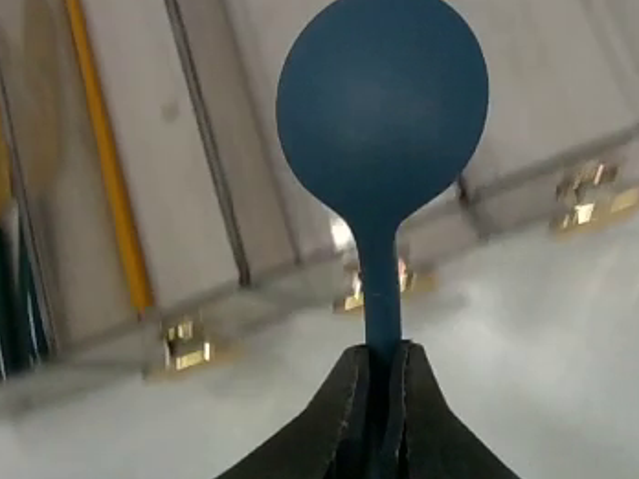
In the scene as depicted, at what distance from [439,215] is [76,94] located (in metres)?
0.208

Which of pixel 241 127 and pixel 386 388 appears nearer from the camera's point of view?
pixel 386 388

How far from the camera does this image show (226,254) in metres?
0.323

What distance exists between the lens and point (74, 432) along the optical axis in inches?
13.04

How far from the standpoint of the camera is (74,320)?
338mm

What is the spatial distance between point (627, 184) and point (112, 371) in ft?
0.692

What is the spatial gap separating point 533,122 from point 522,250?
52 millimetres

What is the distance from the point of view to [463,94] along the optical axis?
0.134 meters

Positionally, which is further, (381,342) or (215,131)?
(215,131)

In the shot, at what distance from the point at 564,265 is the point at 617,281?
0.069ft

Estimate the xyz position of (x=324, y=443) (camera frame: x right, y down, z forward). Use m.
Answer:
(0.001, 0.026, 0.092)

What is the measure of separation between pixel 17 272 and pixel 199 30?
0.137 meters

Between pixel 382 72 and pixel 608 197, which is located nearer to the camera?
pixel 382 72

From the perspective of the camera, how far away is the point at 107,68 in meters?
0.362

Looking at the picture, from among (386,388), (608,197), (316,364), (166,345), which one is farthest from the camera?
(316,364)

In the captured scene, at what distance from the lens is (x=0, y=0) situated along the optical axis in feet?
1.105

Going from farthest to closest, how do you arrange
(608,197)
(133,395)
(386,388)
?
(133,395)
(608,197)
(386,388)

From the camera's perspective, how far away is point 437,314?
286mm

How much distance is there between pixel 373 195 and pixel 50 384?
0.204m

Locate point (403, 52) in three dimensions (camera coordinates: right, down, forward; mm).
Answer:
(16, -35, 136)

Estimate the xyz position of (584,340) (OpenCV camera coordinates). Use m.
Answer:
(0.100, 0.038, 0.264)

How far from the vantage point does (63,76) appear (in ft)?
1.187

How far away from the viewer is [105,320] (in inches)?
13.14
